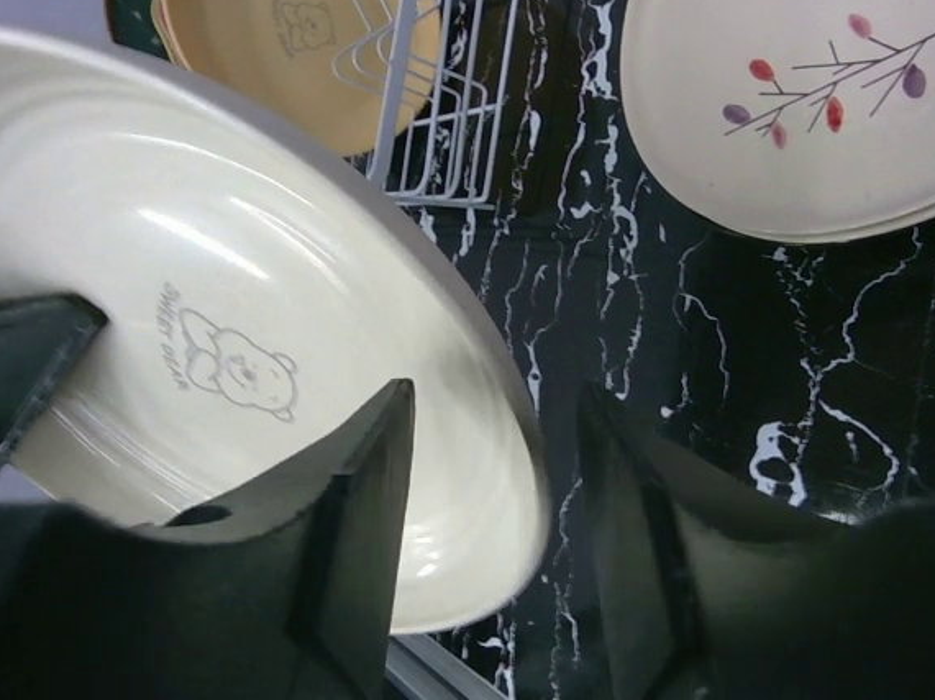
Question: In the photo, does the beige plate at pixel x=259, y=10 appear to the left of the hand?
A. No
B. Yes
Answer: B

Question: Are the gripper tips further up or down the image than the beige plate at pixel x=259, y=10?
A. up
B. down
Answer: B

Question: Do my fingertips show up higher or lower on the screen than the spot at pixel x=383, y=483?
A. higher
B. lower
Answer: A

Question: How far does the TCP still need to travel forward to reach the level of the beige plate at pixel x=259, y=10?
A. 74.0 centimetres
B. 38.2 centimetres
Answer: B

